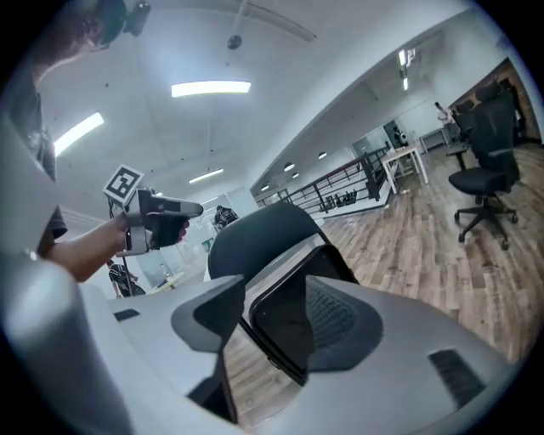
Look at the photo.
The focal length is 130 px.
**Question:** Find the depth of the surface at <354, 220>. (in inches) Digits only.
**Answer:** 85.1

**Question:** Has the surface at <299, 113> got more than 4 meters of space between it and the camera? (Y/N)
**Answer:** N

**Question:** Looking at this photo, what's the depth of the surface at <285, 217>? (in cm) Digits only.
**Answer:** 49.3

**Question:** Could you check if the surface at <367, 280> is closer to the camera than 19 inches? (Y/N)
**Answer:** N

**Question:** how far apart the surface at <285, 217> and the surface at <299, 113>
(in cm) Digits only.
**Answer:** 307.1

